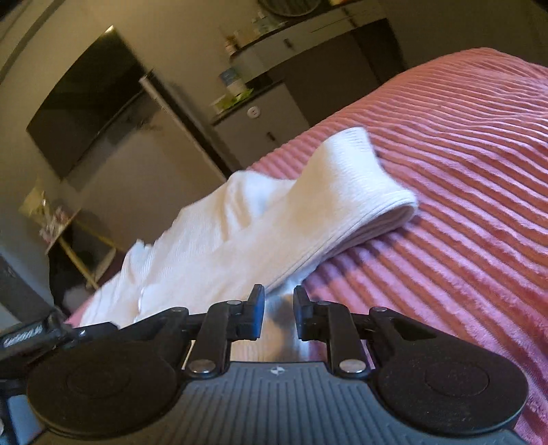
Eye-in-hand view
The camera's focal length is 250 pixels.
The photo places the spot at pixel 186,211 at a depth of 14.6 inches.
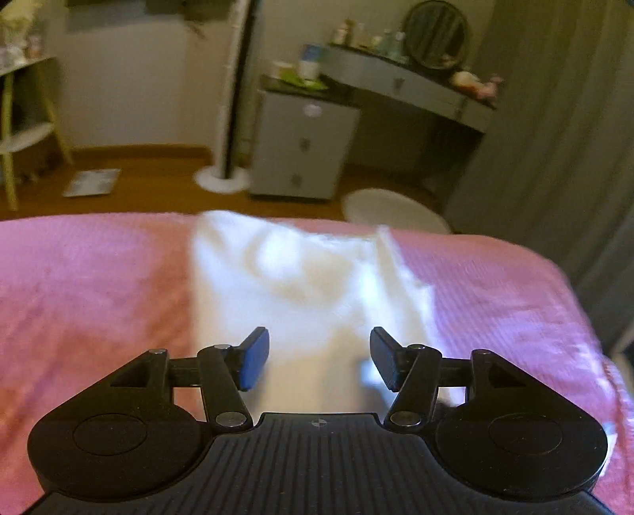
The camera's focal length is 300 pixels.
The photo places the spot at pixel 290,40 at a depth of 44.7 inches.
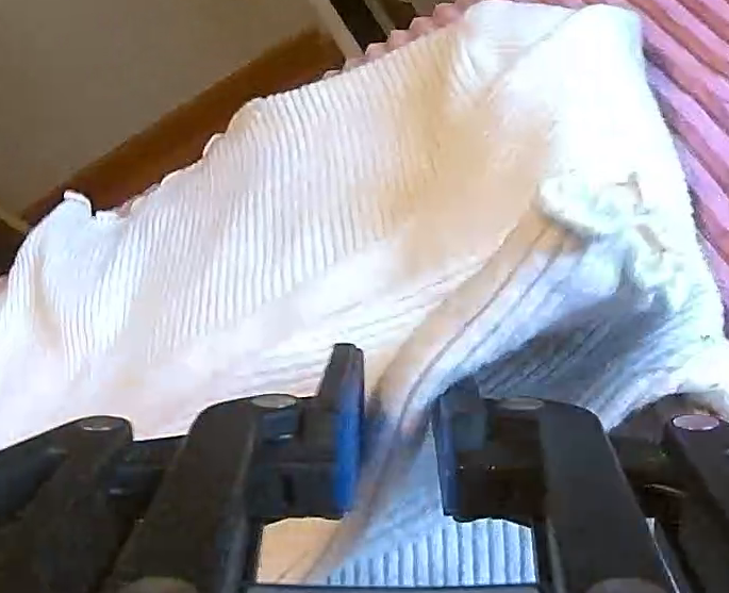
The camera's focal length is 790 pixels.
The photo places the spot at pixel 655,579 at a depth of 2.5 inches.
